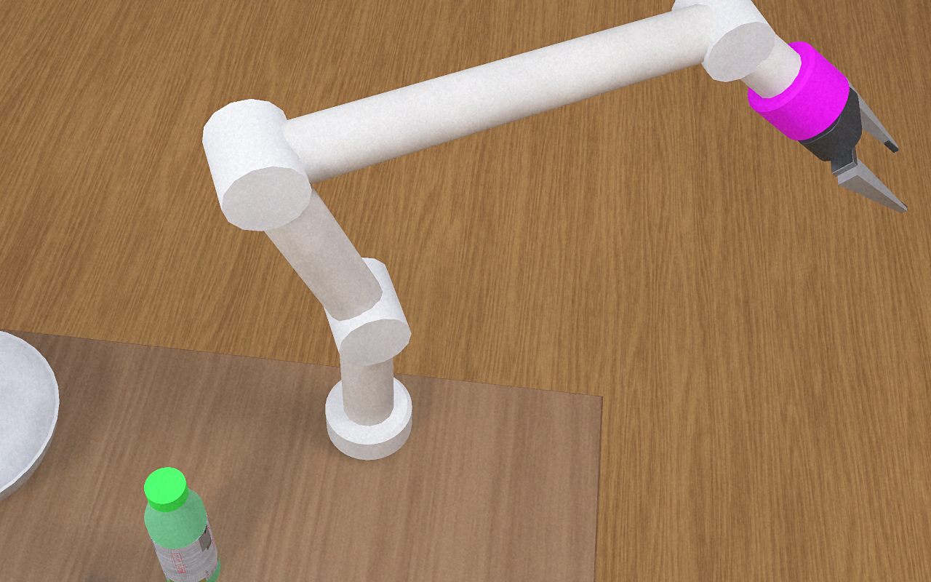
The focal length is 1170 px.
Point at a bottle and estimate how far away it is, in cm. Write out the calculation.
Location: (180, 529)
Edge pixels: (150, 535), (207, 519)
Size in the image = sqrt((207 - 150)^2 + (535 - 519)^2) = 59 px
Physical size: about 4.3 cm
Depth = focal length * physical size / size in the image = 1170 * 4.3 / 59 = 85.3 cm
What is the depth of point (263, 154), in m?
0.730
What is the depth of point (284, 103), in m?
2.460
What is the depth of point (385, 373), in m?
0.967
